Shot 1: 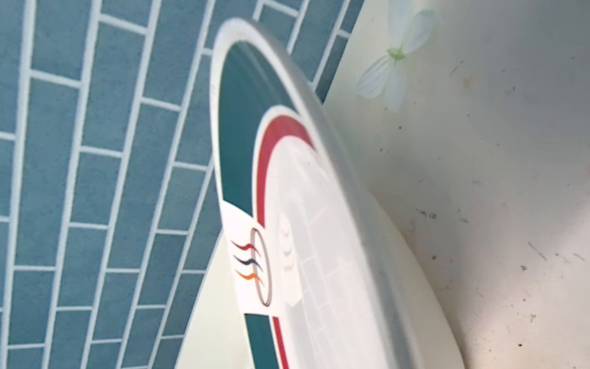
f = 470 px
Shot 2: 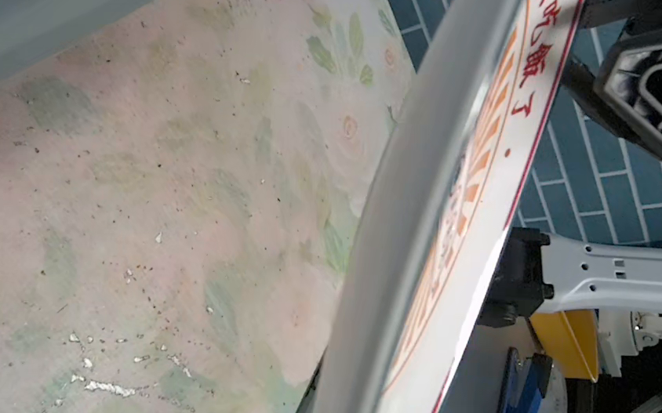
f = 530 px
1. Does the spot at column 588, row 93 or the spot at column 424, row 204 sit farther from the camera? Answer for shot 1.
spot at column 424, row 204
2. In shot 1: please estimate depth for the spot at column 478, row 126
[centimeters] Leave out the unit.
34.4
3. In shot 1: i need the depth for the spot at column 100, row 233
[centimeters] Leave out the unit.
61.8
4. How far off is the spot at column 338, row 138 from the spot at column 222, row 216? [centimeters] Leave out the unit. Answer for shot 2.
18.4
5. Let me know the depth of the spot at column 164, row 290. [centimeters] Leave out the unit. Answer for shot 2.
33.9
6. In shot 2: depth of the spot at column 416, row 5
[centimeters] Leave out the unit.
74.2
